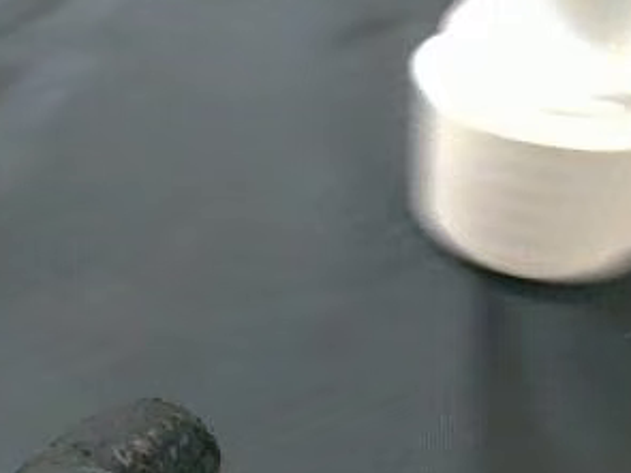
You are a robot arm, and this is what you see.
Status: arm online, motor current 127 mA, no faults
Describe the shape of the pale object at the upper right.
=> It looks roughly cylindrical, with a rounded lower edge.
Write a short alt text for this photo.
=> A blurry, brightly lit white object sits on a dark grey surface, with a dark, rough-textured tip at the bottom left.
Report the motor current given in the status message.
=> The motor current is 127 mA.
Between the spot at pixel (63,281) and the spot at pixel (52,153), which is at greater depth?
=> spot at pixel (52,153)
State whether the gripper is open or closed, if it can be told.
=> Can't tell from this view
